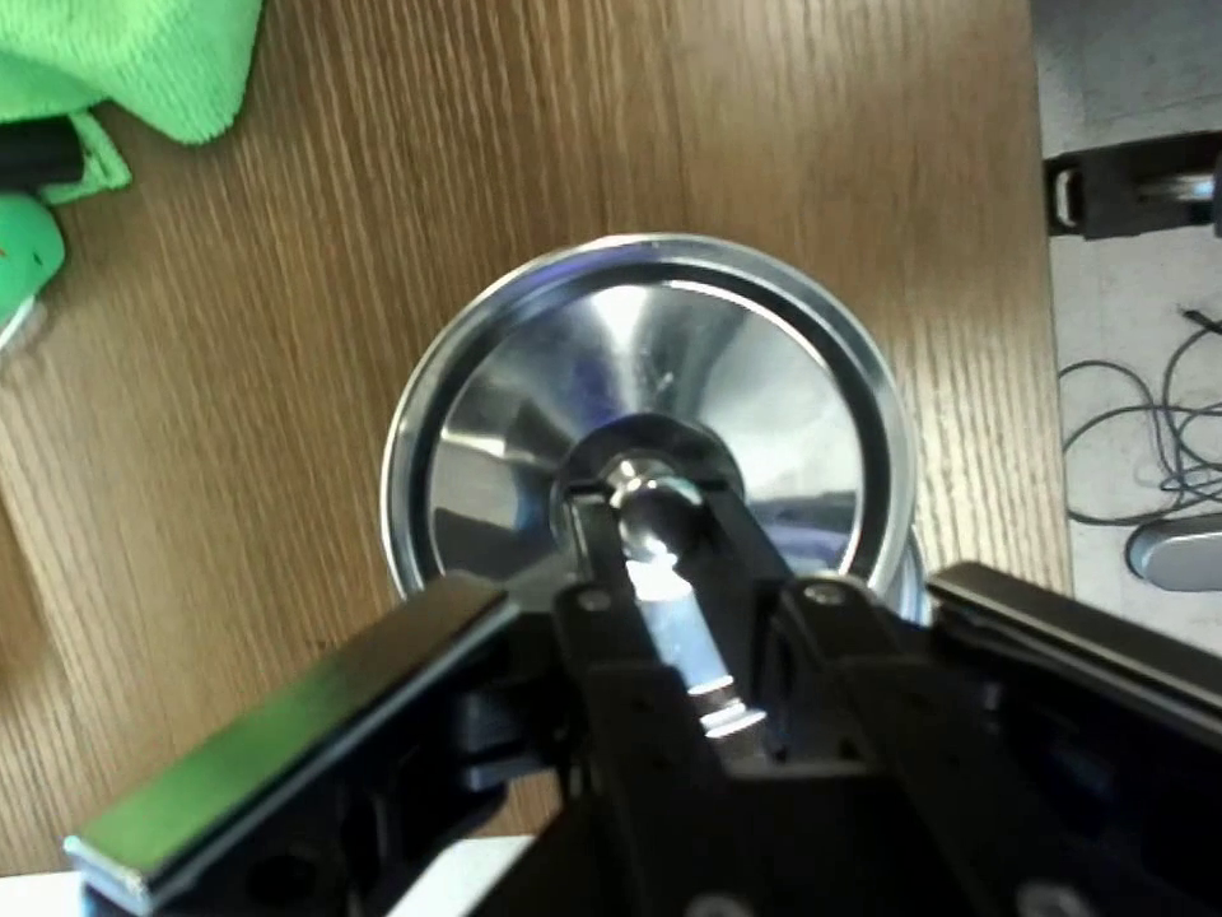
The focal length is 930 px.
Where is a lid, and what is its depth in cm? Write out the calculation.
Pixel: (653, 345)
Endpoints: (396, 415), (904, 414)
Span in the image = √((904 - 396)² + (415 - 414)²) = 508 px
Actual span ≈ 9.6 cm
Depth = focal length × actual span / span in the image = 930 × 9.6 / 508 = 17.6 cm
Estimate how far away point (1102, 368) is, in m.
0.926
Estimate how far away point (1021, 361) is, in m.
0.233
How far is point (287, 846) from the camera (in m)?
0.087
